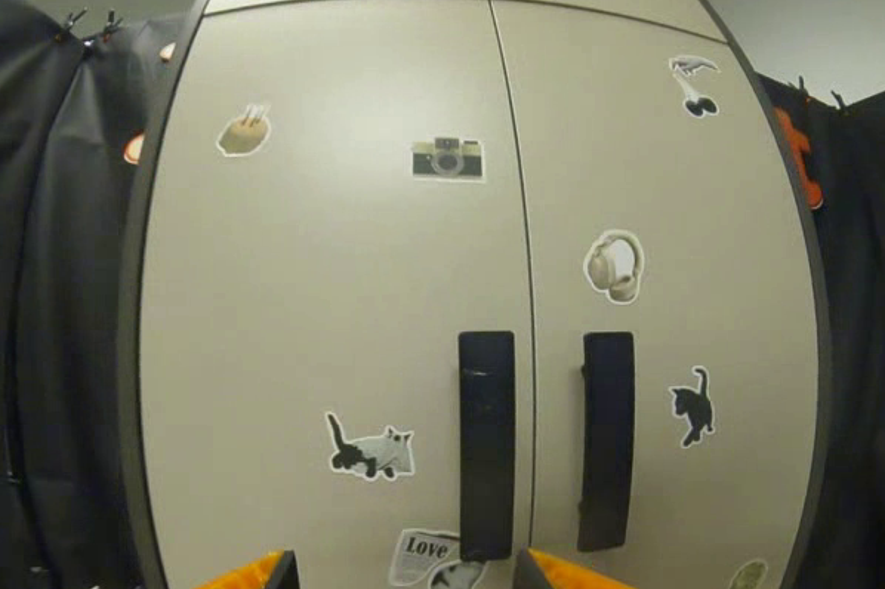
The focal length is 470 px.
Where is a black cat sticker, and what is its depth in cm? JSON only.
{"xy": [379, 455], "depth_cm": 25.7}
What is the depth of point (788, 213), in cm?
25.7
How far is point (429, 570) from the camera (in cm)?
25.5
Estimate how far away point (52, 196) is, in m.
0.571
